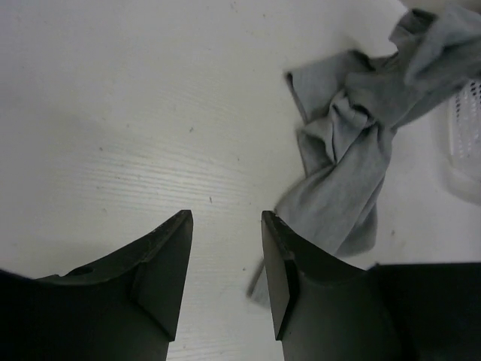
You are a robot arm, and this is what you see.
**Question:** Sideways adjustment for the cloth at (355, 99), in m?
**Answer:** right: 0.156 meters

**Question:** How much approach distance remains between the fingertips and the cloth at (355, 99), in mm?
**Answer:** ~233 millimeters

